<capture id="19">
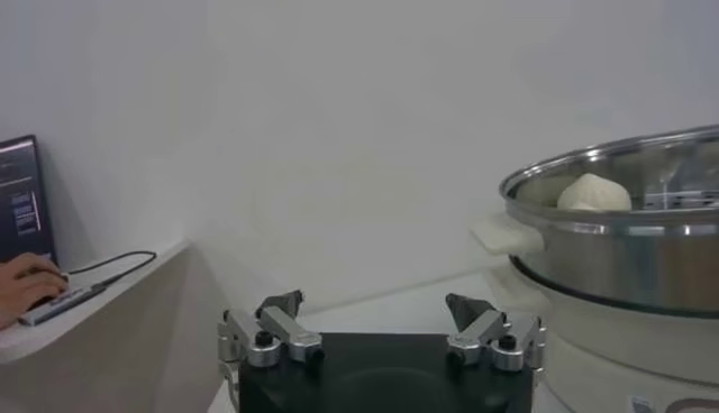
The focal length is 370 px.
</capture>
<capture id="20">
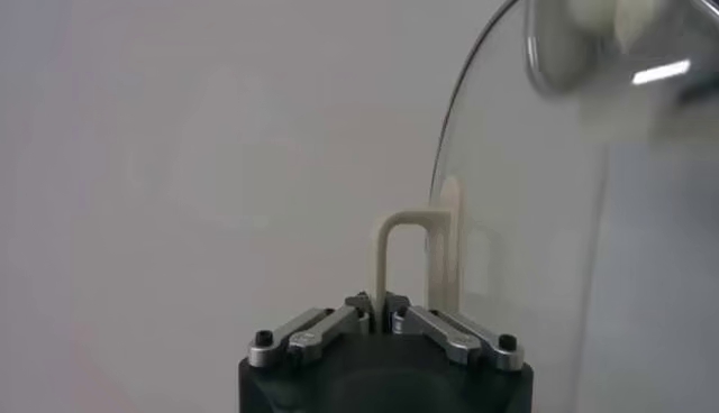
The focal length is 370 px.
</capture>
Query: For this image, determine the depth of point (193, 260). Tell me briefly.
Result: Along the camera's viewing axis, point (193, 260) is 62.8 cm out.
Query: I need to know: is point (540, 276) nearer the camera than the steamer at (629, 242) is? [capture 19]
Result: no
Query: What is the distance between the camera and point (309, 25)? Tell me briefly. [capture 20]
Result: The range from the camera to point (309, 25) is 57.4 cm.
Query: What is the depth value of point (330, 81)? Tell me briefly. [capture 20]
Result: The range from the camera to point (330, 81) is 58.1 cm.
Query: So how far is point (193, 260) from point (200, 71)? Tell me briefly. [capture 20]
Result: The estimated distance from point (200, 71) to point (193, 260) is 31.6 cm.
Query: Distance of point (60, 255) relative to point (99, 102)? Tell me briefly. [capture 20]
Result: From point (99, 102) to point (60, 255) it is 28.2 cm.
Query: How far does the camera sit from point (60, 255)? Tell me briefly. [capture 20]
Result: The estimated depth of point (60, 255) from the camera is 65.6 cm.
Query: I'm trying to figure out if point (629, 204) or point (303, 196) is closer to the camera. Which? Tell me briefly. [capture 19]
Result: Of point (629, 204) and point (303, 196), the shallower in depth is point (629, 204).
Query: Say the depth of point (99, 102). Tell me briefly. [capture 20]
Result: Point (99, 102) has a depth from the camera of 62.6 cm.
